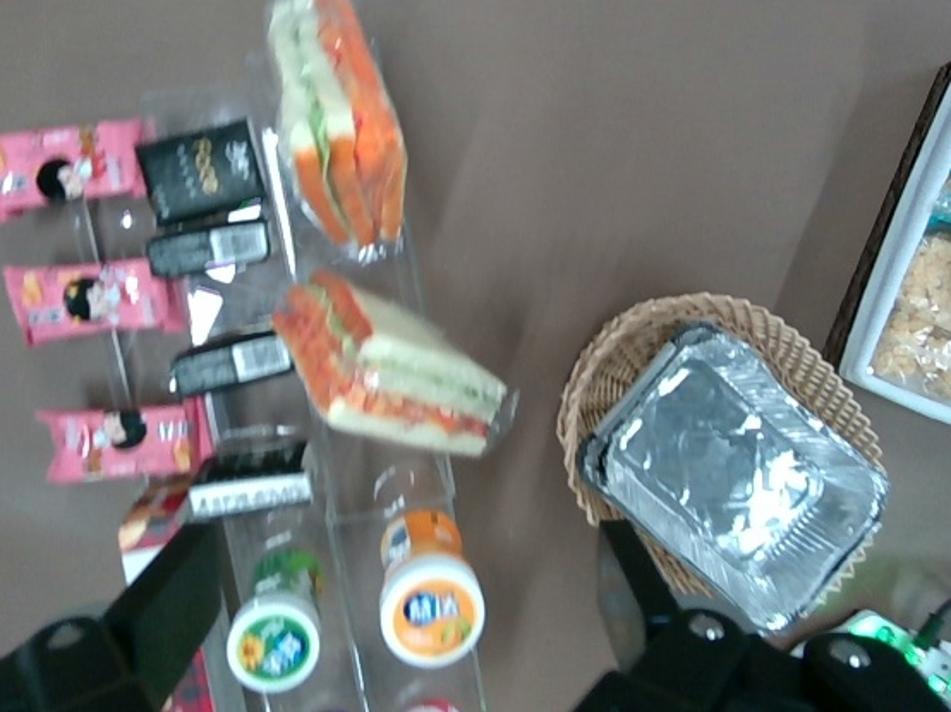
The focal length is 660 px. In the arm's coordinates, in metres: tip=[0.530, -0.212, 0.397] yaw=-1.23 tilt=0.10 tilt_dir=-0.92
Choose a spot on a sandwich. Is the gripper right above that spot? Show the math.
Sandwich: at (388, 371)
Where the gripper would land: (404, 378)
Gap right in the picture ≈ -0.007 m
Gap up in the picture ≈ 0.006 m
Picture right, in the arm's axes = (cos(yaw), sin(yaw)) = (cos(-1.23), sin(-1.23)) = (0.334, -0.942)
Picture up, in the arm's axes = (-sin(yaw), cos(yaw)) = (0.942, 0.334)
Move = gap right · picture right + gap up · picture up = -0.007 · (0.334, -0.942) + 0.006 · (0.942, 0.334) = (0.003, 0.009) m
Goal = tip + move = (0.530, -0.212) + (0.003, 0.009) = (0.533, -0.203) m
Length of the move = √(0.003² + 0.009²) = 0.009 m
Lined up (within 0.02 m)? 0.009 < 0.02, so yes
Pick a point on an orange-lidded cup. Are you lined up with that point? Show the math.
Orange-lidded cup: at (433, 611)
Where the gripper would land: (404, 378)
Gap right in the picture ≈ 0.011 m
Gap up in the picture ≈ -0.125 m
Picture right, in the arm's axes = (cos(yaw), sin(yaw)) = (cos(-1.23), sin(-1.23)) = (0.334, -0.942)
Picture up, in the arm's axes = (-sin(yaw), cos(yaw)) = (0.942, 0.334)
Move = gap right · picture right + gap up · picture up = 0.011 · (0.334, -0.942) + (-0.125) · (0.942, 0.334) = (-0.114, -0.052) m
Goal = tip + move = (0.530, -0.212) + (-0.114, -0.052) = (0.416, -0.264) m
Length of the move = √((-0.114)² + (-0.052)²) = 0.125 m
Lined up (within 0.02 m)? 0.125 ≥ 0.02, so no
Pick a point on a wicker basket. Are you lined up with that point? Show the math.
Wicker basket: at (629, 361)
Where the gripper would land: (404, 378)
Gap right in the picture ≈ 0.182 m
Gap up in the picture ≈ -0.036 m, after correcting for the viewing angle (in raw pixels, the point is above the landing spot)
Picture right, in the arm's axes = (cos(yaw), sin(yaw)) = (cos(-1.23), sin(-1.23)) = (0.334, -0.942)
Picture up, in the arm's axes = (-sin(yaw), cos(yaw)) = (0.942, 0.334)
Move = gap right · picture right + gap up · picture up = 0.182 · (0.334, -0.942) + (-0.036) · (0.942, 0.334) = (0.027, -0.183) m
Goal = tip + move = (0.530, -0.212) + (0.027, -0.183) = (0.557, -0.395) m
Length of the move = √(0.027² + (-0.183)²) = 0.185 m
Lined up (within 0.02 m)? 0.185 ≥ 0.02, so no
